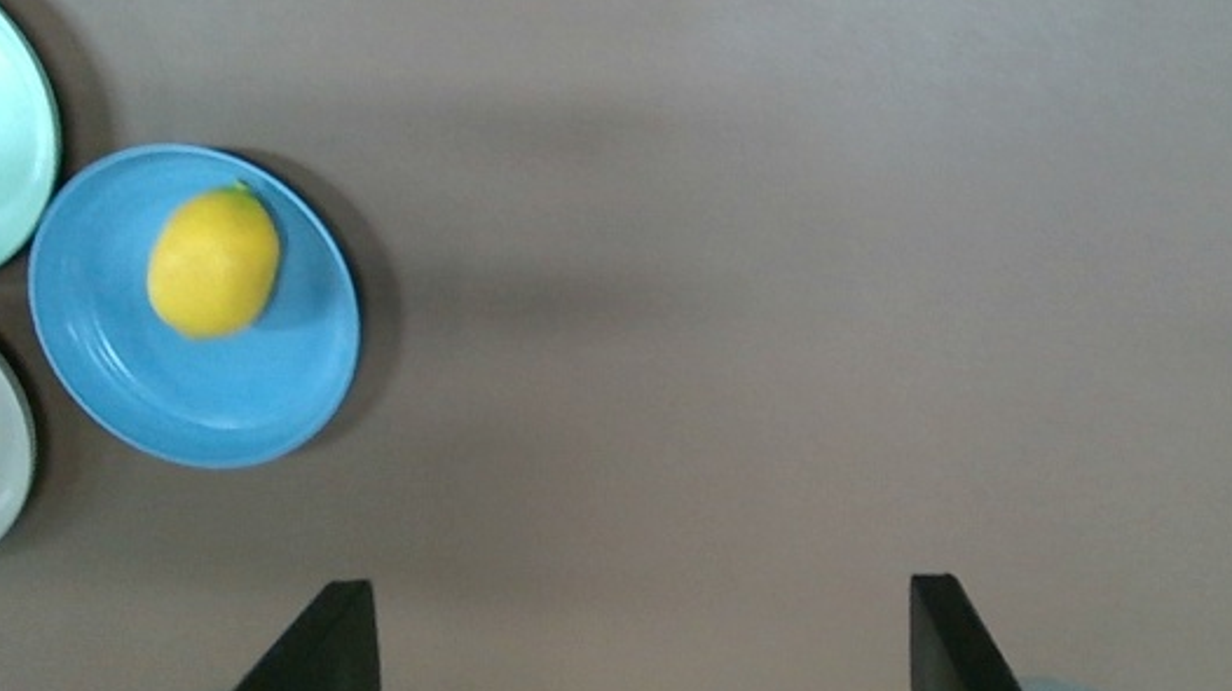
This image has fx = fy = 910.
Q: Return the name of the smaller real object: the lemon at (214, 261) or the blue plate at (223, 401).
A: lemon
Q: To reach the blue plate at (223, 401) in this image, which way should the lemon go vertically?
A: down
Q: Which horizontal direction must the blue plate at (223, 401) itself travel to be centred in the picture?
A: right
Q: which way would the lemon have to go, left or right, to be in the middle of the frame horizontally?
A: right
